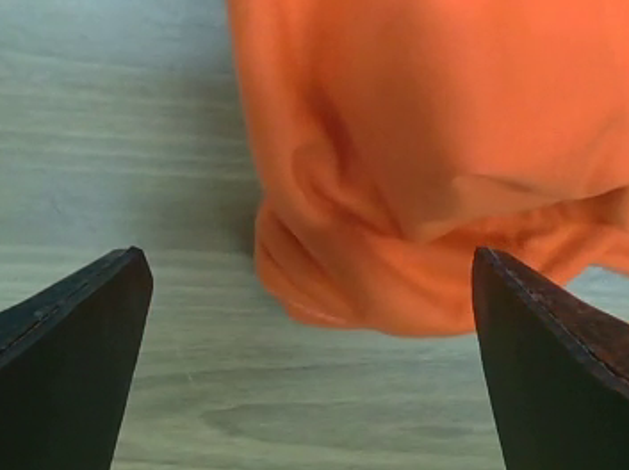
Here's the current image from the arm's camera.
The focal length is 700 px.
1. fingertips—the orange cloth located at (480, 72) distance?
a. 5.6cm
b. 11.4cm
a. 5.6cm
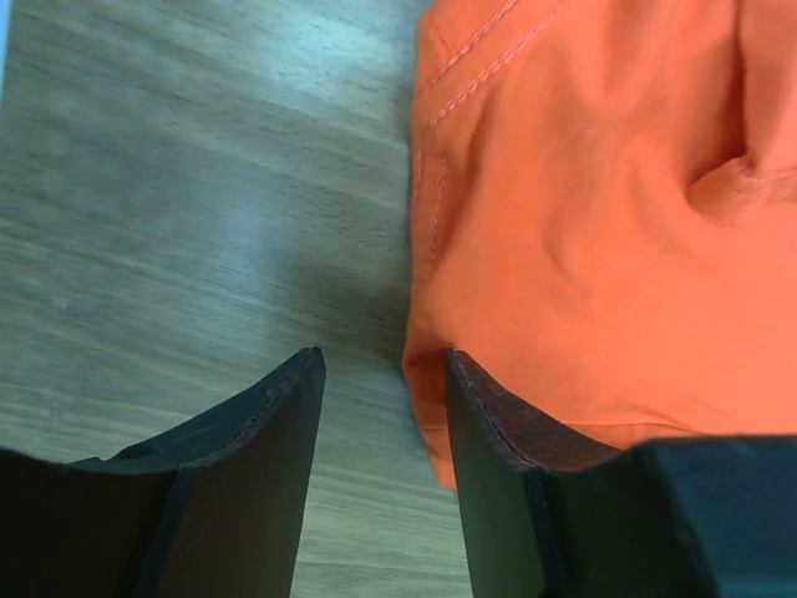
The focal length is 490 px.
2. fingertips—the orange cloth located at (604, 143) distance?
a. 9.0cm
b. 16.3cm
a. 9.0cm
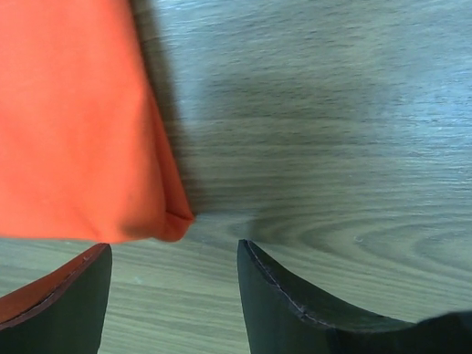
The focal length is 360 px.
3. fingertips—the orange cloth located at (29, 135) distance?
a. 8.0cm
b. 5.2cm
a. 8.0cm
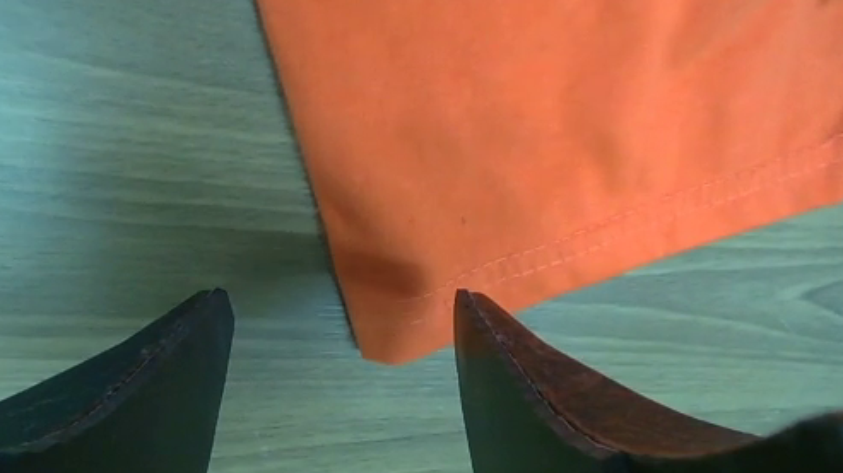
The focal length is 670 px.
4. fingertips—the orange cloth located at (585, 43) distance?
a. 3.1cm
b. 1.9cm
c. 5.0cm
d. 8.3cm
d. 8.3cm
